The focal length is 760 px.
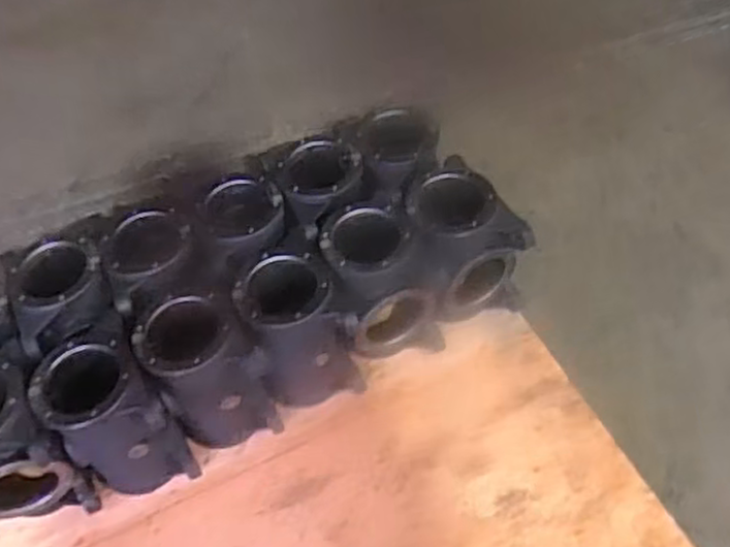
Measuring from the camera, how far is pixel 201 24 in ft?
8.21

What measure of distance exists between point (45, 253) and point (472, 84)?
5.084ft

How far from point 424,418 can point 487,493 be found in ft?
0.59

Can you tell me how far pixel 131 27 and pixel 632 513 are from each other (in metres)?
2.01

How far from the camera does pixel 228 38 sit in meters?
2.47

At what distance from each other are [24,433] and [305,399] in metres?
0.48

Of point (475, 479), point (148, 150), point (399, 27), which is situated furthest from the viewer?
point (399, 27)

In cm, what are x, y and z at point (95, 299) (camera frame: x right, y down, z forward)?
(-46.0, 4.5, 131.0)

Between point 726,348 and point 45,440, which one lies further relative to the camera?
point 726,348

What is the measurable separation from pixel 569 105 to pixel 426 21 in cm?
61.0

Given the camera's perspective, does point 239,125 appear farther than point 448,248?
Yes

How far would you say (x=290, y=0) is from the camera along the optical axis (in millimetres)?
2672

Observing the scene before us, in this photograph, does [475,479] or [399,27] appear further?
[399,27]

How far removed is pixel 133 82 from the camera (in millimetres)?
2198

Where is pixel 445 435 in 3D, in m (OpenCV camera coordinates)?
(0.146, 0.293, 1.373)

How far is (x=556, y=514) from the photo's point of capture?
1274mm

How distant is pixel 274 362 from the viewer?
54.32 inches

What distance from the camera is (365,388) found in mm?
1448

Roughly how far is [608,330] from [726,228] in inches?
17.56

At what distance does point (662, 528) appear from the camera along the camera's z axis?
1249mm

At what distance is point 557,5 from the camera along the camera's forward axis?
257.9cm

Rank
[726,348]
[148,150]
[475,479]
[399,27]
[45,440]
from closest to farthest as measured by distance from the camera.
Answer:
[45,440]
[475,479]
[726,348]
[148,150]
[399,27]

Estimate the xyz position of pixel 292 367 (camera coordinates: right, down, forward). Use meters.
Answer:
(-0.133, 0.174, 1.401)
